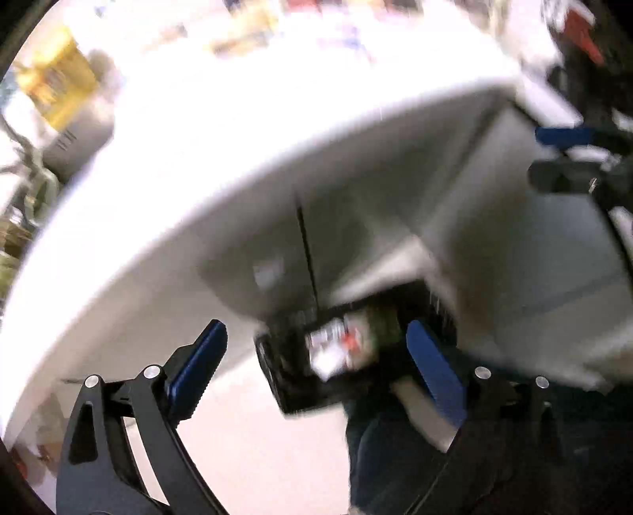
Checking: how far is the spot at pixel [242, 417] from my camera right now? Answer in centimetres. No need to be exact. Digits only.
60

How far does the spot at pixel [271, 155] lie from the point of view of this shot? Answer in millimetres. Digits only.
127

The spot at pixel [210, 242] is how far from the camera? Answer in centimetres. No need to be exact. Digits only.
15

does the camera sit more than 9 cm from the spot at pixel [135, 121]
Yep.

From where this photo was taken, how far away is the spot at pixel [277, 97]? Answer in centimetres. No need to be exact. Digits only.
16

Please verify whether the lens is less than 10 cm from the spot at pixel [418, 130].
Nope.

